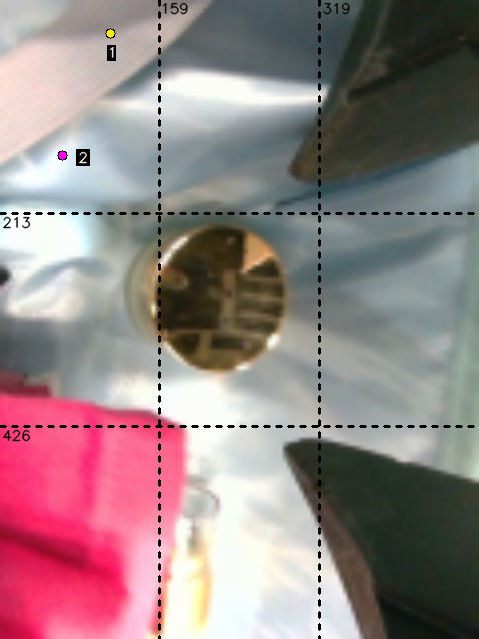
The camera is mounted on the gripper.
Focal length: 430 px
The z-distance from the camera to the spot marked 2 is 13 centimetres.
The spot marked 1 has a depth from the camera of 11 centimetres.
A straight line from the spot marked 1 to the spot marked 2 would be 4 centimetres long.
